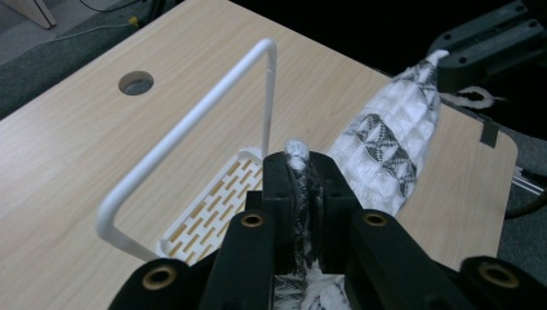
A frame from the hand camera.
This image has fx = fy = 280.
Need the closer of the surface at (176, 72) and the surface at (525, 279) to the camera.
The surface at (525, 279).
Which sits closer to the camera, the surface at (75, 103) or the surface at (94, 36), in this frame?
The surface at (75, 103).
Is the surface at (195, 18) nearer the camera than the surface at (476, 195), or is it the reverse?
The surface at (476, 195).
